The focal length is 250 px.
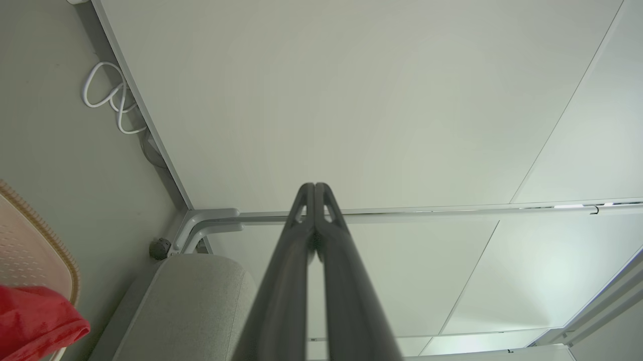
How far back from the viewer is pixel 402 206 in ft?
2.928

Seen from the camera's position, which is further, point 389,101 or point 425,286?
point 425,286

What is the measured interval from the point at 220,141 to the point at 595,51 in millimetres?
1026

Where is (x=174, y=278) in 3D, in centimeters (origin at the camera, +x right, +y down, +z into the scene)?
(-37.3, 26.6, 61.0)

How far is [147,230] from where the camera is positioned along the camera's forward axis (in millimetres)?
744

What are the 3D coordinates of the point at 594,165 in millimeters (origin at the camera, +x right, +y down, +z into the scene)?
(933, -25, 800)

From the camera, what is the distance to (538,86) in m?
0.636

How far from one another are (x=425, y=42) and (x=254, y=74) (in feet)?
1.374

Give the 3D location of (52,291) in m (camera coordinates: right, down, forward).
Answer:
(-0.416, 0.183, 0.351)

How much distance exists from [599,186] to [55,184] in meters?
1.617

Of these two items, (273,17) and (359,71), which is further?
(359,71)

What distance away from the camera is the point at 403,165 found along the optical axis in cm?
78.4

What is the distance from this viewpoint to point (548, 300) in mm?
1304

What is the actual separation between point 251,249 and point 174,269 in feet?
1.374

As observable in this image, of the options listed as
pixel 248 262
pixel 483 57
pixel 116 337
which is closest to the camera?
pixel 116 337

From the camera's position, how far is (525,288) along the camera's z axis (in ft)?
4.012

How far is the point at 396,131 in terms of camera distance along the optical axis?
28.03 inches

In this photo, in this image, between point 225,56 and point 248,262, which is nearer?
point 225,56

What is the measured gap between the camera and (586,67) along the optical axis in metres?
0.607

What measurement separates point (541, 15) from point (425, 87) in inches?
11.56

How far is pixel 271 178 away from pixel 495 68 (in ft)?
2.288

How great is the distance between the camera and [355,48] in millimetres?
582

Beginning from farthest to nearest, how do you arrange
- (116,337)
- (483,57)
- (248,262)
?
(248,262), (483,57), (116,337)
